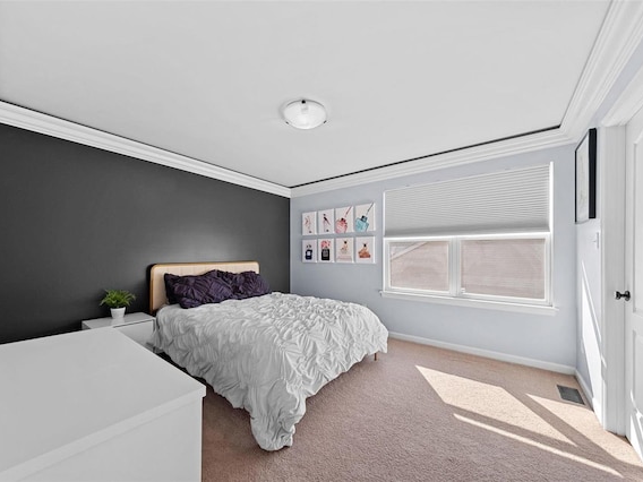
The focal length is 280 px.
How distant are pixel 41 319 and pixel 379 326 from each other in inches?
129

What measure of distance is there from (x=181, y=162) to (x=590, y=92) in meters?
3.98

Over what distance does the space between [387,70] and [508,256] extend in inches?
100.0

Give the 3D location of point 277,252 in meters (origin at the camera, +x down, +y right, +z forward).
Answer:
(0.21, -0.78, 4.97)

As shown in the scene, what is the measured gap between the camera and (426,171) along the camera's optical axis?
3741 millimetres

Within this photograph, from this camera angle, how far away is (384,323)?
4060 mm

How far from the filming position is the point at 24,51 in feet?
5.59

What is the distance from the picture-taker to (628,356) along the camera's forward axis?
75.8 inches

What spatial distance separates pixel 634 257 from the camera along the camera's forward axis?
1.85 metres

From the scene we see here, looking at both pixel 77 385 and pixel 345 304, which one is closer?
pixel 77 385

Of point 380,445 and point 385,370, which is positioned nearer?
point 380,445

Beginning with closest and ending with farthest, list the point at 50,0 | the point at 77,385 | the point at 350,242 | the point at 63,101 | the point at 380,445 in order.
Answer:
the point at 77,385
the point at 50,0
the point at 380,445
the point at 63,101
the point at 350,242

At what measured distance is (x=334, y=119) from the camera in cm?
260

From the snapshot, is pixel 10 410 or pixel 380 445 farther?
pixel 380 445

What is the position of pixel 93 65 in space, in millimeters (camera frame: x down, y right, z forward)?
(-1168, -1516, 1832)

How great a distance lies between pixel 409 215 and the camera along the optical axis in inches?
153

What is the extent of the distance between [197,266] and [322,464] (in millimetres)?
2757

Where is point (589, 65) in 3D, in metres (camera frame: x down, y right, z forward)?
(-1.15, 1.74, 1.88)

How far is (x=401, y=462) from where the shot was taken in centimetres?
173

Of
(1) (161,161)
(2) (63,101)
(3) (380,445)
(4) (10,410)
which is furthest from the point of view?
(1) (161,161)

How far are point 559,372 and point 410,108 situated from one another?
3.01 m

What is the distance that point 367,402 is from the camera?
2355 mm

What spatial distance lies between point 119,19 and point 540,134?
11.7 feet
